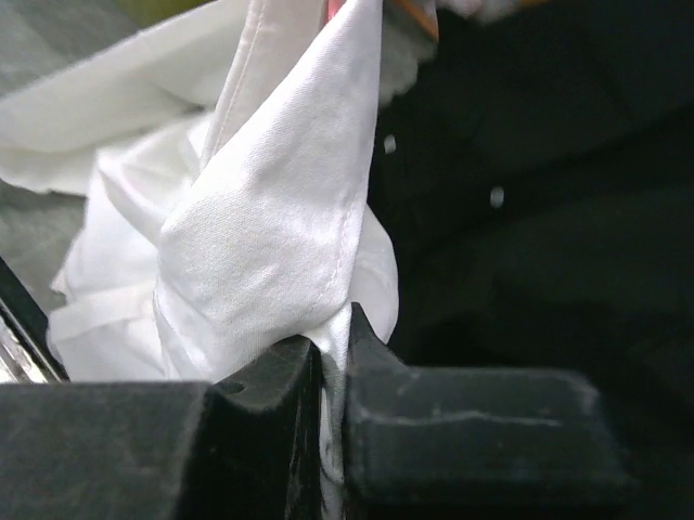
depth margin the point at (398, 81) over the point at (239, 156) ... 392 mm
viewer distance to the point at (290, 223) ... 110 mm
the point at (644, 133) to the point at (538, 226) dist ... 96 mm
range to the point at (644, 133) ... 289 mm
